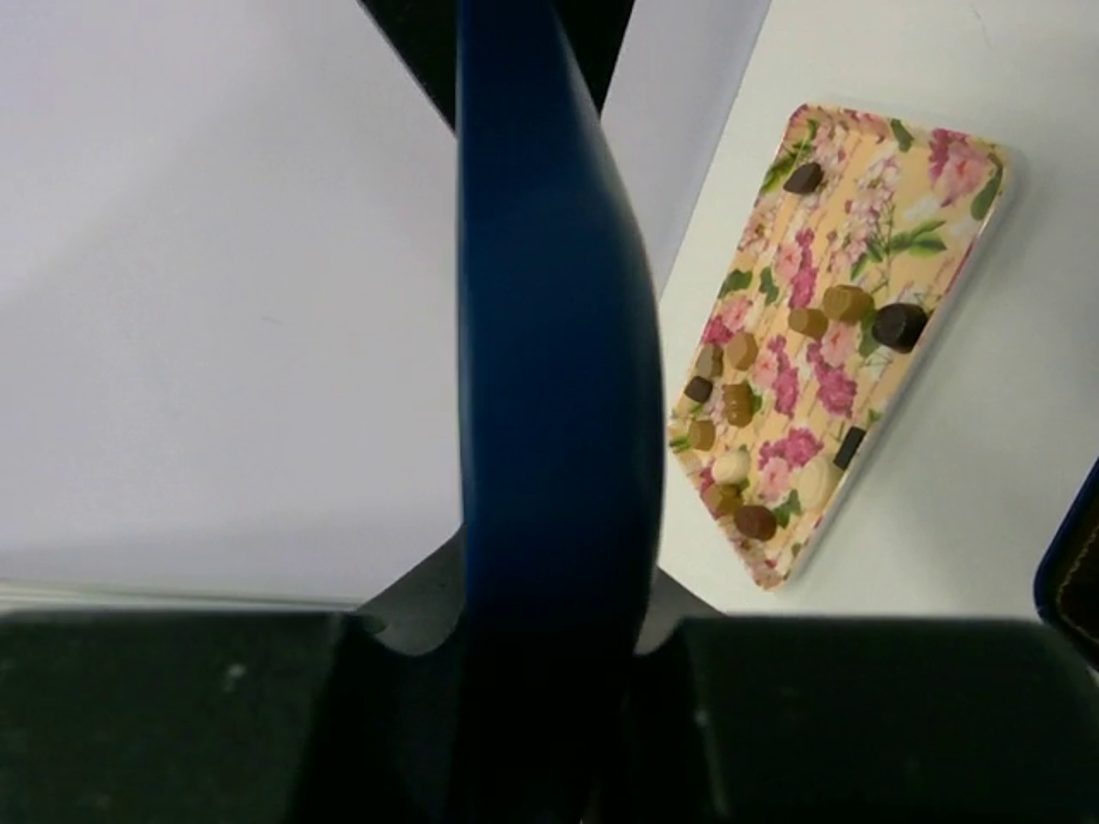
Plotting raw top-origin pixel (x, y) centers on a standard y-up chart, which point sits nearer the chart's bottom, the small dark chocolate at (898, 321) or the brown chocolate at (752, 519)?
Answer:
the small dark chocolate
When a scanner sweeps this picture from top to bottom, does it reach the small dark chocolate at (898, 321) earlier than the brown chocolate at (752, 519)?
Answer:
yes
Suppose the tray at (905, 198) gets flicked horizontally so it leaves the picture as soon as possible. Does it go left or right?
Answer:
right
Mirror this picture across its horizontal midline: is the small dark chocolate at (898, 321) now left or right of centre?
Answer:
right
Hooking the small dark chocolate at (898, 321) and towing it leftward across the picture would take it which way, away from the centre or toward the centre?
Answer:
toward the centre
